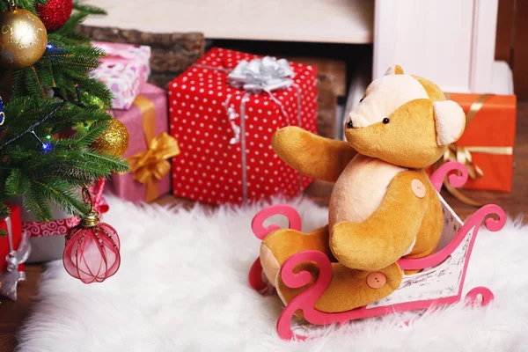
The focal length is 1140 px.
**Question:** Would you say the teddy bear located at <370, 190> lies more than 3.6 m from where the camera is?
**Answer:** no

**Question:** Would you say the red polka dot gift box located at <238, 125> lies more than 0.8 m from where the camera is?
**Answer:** yes

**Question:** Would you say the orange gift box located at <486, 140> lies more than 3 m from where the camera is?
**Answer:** no

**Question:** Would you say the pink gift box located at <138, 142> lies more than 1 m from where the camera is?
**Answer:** yes

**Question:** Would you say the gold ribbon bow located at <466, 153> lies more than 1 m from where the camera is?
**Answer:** yes

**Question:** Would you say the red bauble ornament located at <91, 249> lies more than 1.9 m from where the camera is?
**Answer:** no

